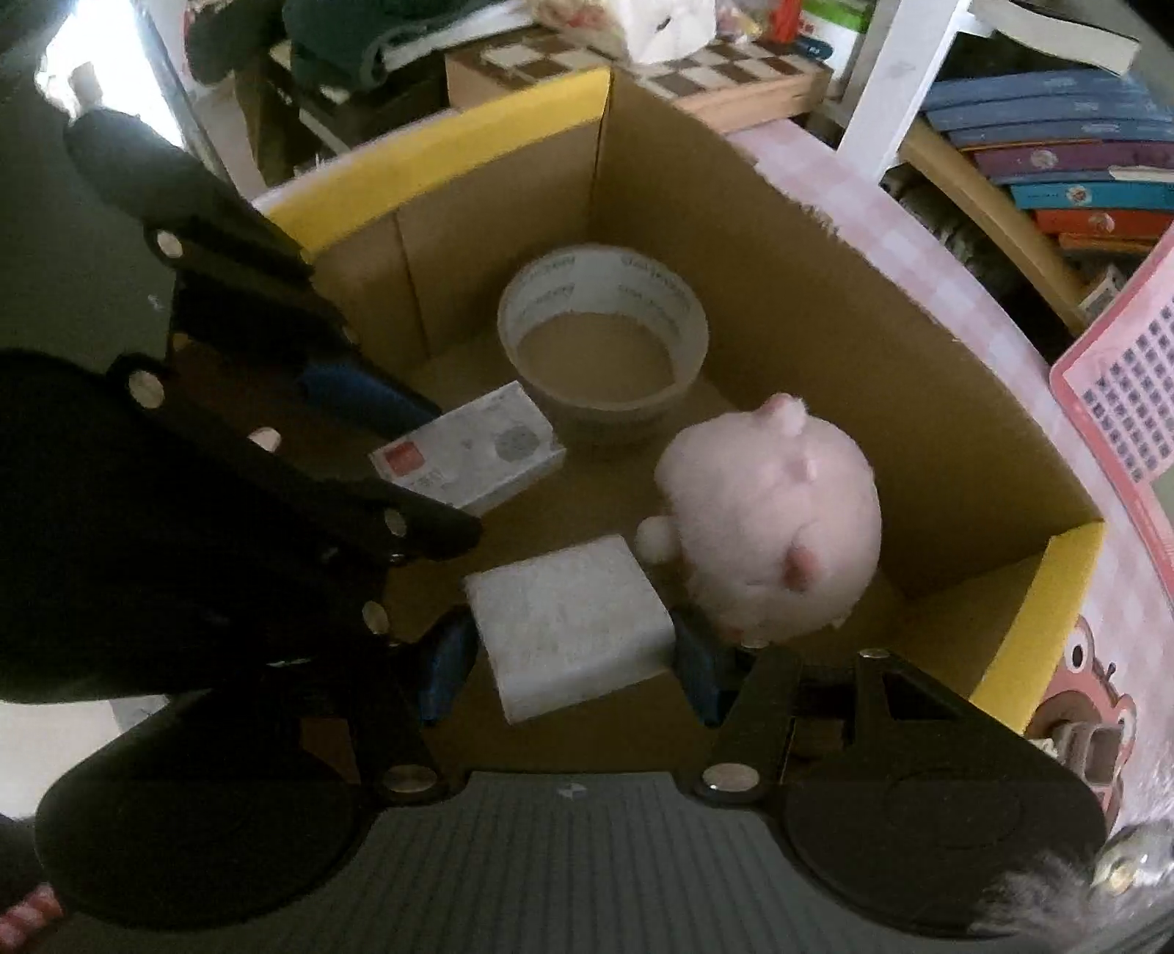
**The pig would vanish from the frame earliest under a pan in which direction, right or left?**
left

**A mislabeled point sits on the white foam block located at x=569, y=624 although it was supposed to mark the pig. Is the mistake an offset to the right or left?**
left

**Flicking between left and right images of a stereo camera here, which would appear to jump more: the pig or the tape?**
the pig

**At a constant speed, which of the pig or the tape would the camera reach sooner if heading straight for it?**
the pig

